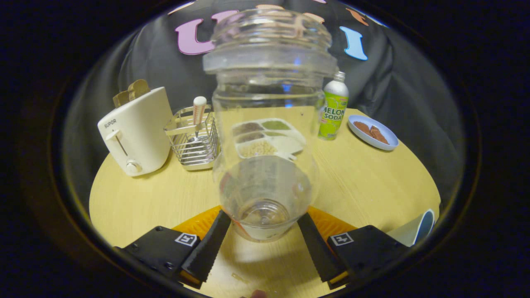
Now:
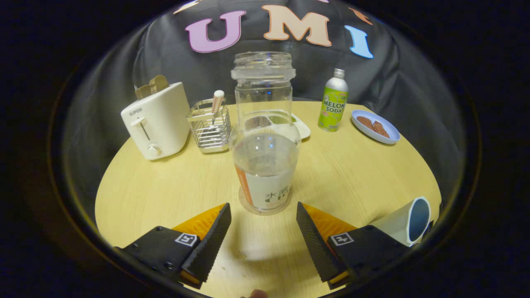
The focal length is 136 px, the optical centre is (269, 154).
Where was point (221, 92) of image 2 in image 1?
[202, 99]
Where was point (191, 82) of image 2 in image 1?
[177, 88]
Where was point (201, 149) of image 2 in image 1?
[184, 166]
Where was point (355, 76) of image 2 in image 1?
[351, 79]
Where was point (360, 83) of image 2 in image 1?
[355, 86]
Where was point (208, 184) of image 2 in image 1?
[195, 209]
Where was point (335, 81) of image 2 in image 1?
[335, 85]
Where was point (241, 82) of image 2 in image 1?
[223, 79]
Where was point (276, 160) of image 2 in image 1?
moved
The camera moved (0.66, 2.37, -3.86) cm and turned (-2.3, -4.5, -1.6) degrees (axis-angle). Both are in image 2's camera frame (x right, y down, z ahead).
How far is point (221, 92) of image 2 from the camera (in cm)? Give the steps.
In image 1: (202, 99)
Lens distortion: too large to triangulate
Estimated depth ≈ 16.0 cm
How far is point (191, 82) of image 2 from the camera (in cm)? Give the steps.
In image 1: (177, 88)
Lens distortion: too large to triangulate
Estimated depth ≈ 49.6 cm
